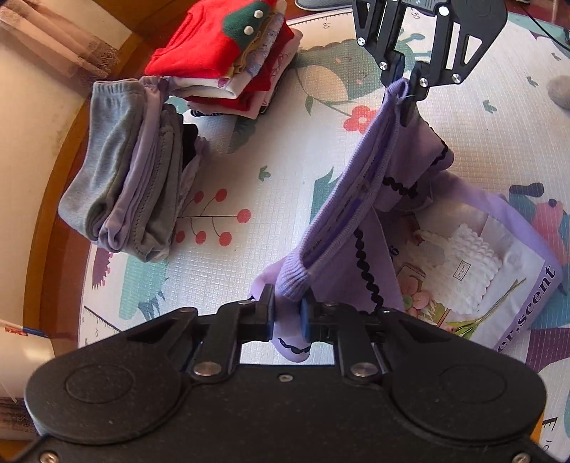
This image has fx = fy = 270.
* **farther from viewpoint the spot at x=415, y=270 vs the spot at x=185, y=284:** The spot at x=185, y=284.
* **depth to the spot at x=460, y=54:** 12.0 centimetres.
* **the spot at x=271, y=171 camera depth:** 38.9 centimetres.
